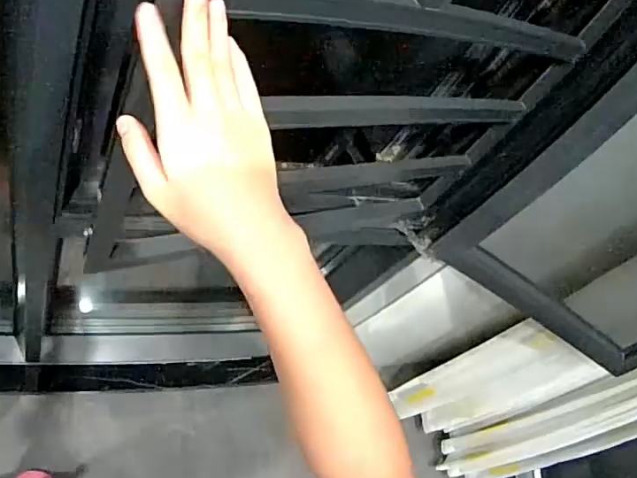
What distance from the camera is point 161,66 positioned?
0.277 meters

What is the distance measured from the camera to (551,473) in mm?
1589

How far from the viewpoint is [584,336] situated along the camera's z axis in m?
0.913

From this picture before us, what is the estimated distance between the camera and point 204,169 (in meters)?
0.294

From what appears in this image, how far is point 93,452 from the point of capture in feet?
3.858

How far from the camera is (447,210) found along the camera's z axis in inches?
32.78

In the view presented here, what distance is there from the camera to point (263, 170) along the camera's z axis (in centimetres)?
31.5

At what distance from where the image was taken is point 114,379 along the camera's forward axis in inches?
49.47

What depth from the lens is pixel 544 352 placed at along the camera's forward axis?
1240 mm

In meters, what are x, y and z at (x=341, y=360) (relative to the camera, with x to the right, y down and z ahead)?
(0.016, 0.074, 0.333)
